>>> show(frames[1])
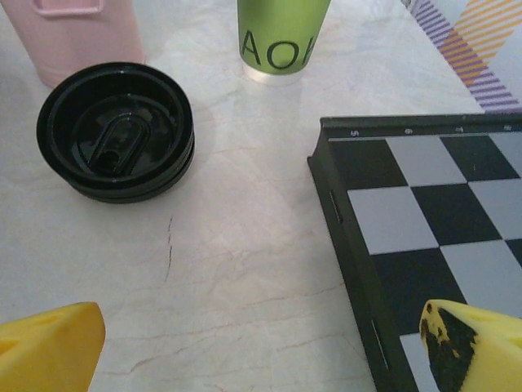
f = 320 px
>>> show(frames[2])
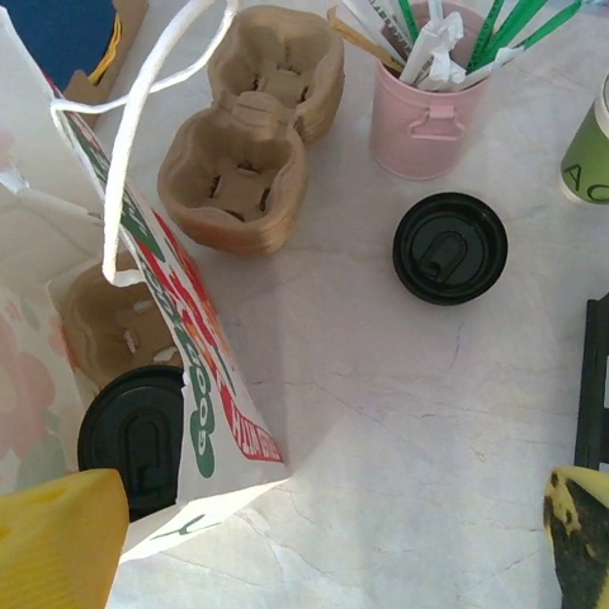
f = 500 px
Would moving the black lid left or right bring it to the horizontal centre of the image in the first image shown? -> right
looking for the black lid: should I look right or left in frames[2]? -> right
